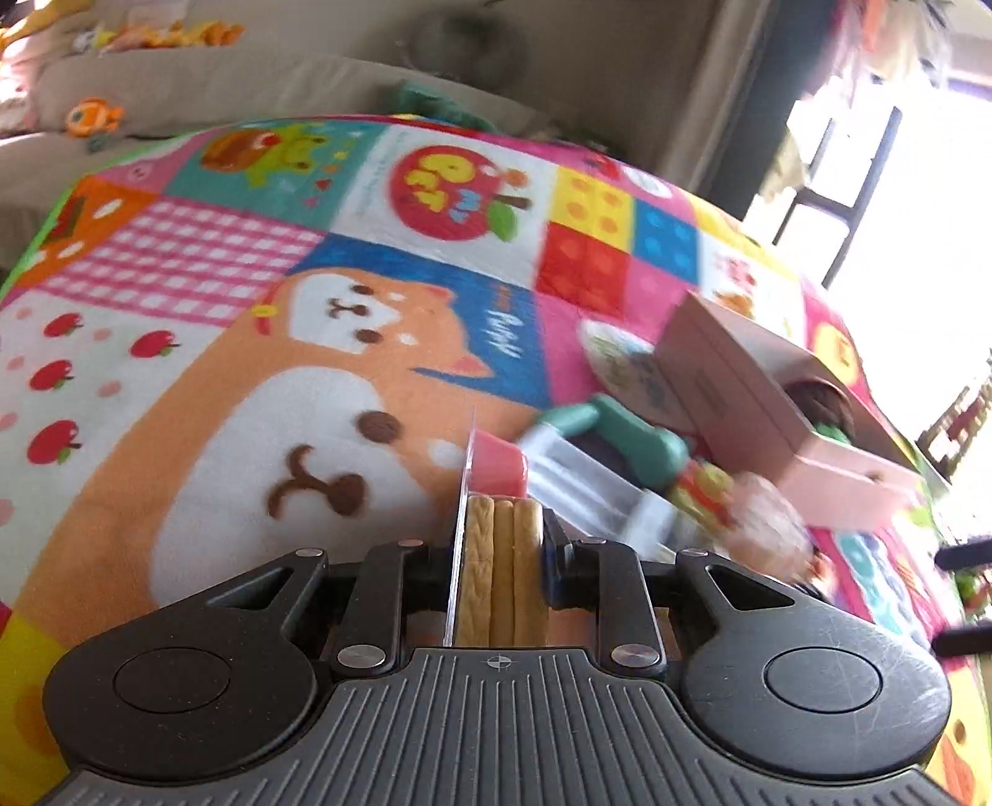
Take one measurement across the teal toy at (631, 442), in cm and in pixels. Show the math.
True size ≈ 7.0 cm
Endpoints: (569, 405), (681, 473)
Size in pixels = sqrt((681 - 569)^2 + (473 - 405)^2) = 131 px
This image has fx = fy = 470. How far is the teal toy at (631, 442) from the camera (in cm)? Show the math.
Depth = focal length * true size / size in pixels = 470 * 7.0 / 131 = 25.1 cm
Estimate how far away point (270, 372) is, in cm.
21.0
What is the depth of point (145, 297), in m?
0.235
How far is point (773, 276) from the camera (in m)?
0.548
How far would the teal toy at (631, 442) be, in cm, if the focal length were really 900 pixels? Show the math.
Depth = focal length * true size / size in pixels = 900 * 7.0 / 131 = 48.1 cm
